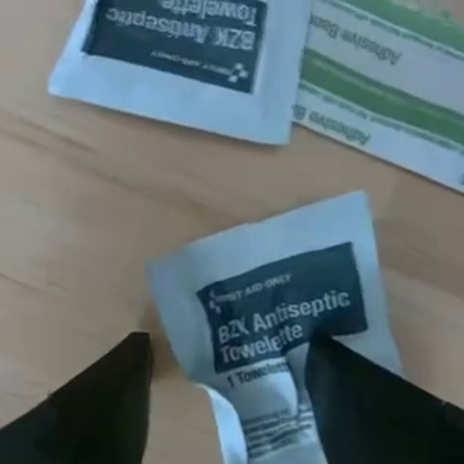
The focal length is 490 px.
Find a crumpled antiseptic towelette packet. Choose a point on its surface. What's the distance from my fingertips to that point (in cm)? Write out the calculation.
Where the fingertips would meet: at (241, 364), depth ≈ 11.0 cm
Crumpled antiseptic towelette packet: at (282, 329), depth ≈ 11.0 cm
Forward = object depth − fingertip depth = 11.0 − 11.0 = 0.0 cm
Right of the fingertips ≈ 0.9 cm
Down from the fingertips ≈ -0.8 cm
Straight-line distance = √(forward² + right² + down²) = √(0.0² + 0.9² + (-0.8)²) = 1.2 cm
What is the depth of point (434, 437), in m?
0.064
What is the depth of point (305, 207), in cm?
10.8
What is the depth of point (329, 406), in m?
0.095
